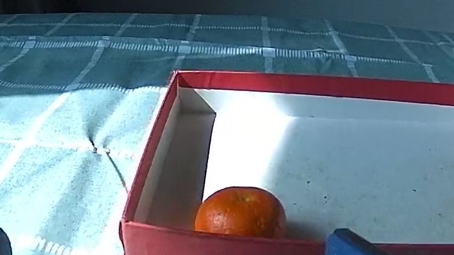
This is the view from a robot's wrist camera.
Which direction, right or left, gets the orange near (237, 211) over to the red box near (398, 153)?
right
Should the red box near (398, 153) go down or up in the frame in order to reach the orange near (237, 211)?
down
